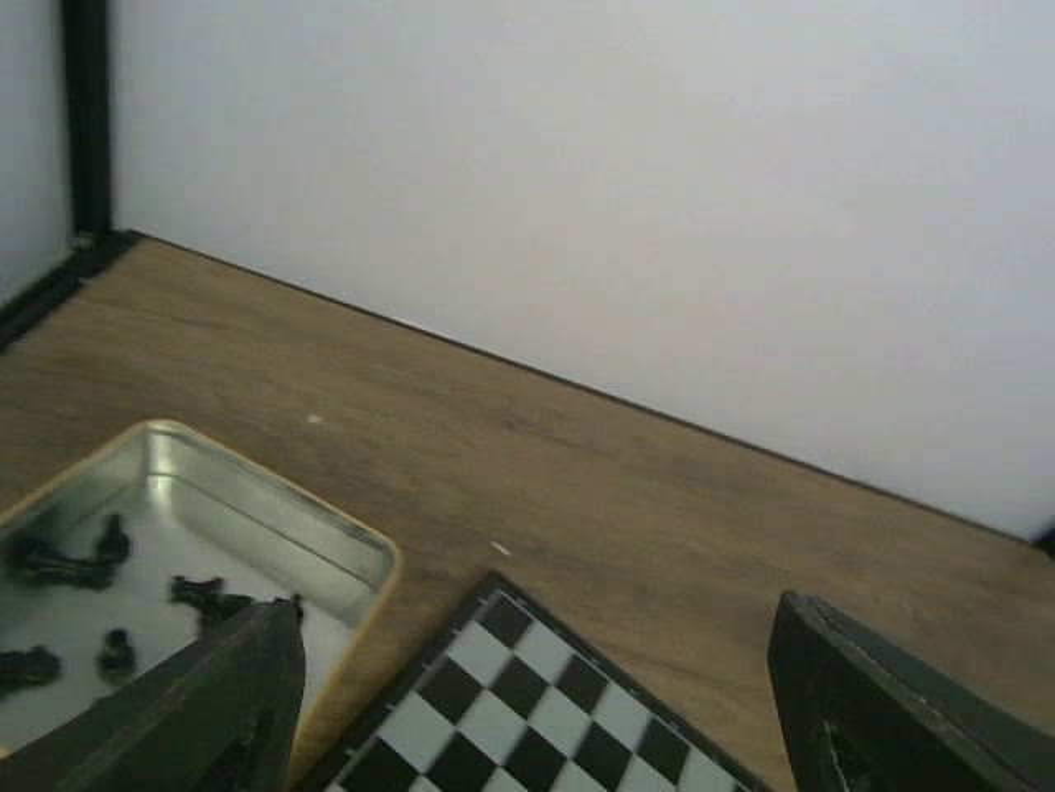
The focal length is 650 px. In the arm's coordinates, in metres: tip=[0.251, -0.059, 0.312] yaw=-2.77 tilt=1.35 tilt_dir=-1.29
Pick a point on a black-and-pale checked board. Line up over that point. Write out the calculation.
Black-and-pale checked board: pixel (506, 705)
Spot straight below the gripper: below the image
Gap right in the image ~ 0.092 m
Gap up in the image ~ 0.137 m
Image right, in the arm's axes = (cos(yaw), sin(yaw)) = (cos(-2.77), sin(-2.77)) = (-0.932, -0.363)
Image up, in the arm's axes = (-sin(yaw), cos(yaw)) = (0.363, -0.932)
Move = gap right * image right + gap up * image up = 0.092 * (-0.932, -0.363) + 0.137 * (0.363, -0.932) = (-0.036, -0.161) m
Target = tip + move = (0.251, -0.059) + (-0.036, -0.161) = (0.215, -0.220) m
Length of the move = sqrt((-0.036)**2 + (-0.161)**2) = 0.165 m
Already lined up (within 0.02 m)? 0.165 >= 0.02, so no
